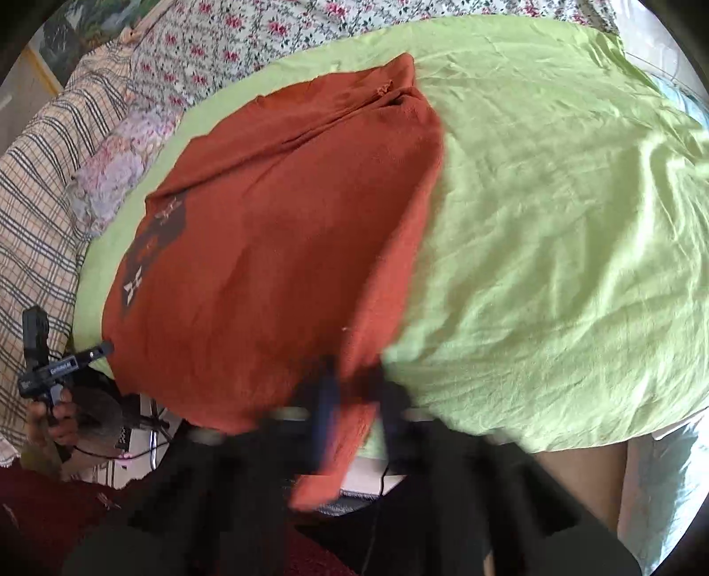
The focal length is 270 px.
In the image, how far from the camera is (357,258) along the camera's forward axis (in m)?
0.16

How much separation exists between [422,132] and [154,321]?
0.907 ft

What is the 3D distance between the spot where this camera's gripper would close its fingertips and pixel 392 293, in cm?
4.0

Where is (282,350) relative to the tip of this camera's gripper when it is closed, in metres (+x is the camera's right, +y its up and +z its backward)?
(-0.041, 0.003, -0.017)

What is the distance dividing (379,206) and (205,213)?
0.578ft

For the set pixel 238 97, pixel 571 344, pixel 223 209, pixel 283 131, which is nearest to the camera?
pixel 571 344

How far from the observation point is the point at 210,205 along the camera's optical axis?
0.24 meters

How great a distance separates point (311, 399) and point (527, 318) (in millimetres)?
100

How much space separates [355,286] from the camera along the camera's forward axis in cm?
14.9

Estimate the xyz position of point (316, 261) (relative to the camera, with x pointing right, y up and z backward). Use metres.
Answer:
(-0.023, 0.019, -0.168)

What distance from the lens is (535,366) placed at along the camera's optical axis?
98mm

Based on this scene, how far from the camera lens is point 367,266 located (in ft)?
0.50

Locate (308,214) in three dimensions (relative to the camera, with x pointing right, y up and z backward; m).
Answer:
(-0.033, 0.056, -0.190)

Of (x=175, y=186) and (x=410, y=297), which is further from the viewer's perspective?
(x=175, y=186)

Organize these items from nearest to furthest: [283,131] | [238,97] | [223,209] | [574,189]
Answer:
[574,189] < [223,209] < [283,131] < [238,97]

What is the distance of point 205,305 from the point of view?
17.9cm

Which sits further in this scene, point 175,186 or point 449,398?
point 175,186

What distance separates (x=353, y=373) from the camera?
116 millimetres

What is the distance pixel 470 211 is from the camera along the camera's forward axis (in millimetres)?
144

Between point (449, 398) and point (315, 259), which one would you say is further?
point (315, 259)

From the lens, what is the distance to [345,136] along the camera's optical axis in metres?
0.22

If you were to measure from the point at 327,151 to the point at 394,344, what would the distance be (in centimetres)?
18.1

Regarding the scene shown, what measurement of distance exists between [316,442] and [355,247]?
0.12m

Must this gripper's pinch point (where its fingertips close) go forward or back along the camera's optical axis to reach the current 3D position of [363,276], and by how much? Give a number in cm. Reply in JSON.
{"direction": "forward", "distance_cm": 2.1}

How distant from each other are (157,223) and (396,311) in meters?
0.31

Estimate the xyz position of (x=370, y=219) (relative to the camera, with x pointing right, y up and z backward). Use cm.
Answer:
(1.1, 4.6, -16.9)

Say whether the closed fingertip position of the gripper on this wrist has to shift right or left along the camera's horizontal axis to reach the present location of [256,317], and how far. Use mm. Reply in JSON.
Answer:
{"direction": "left", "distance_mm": 62}
